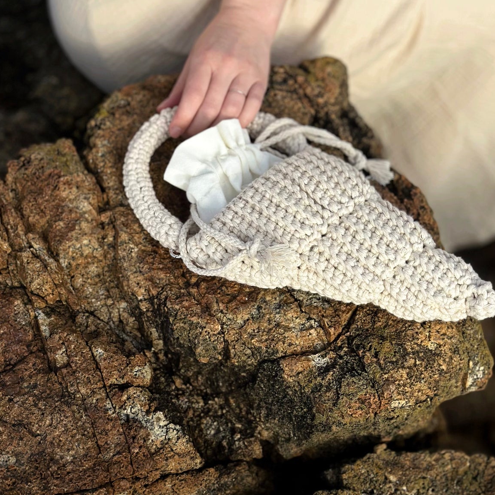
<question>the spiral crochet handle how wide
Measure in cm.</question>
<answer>2.4</answer>
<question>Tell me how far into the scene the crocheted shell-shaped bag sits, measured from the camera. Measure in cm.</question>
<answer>76.1</answer>
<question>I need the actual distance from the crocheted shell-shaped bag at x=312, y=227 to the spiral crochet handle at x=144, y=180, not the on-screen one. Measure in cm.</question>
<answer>16.8</answer>
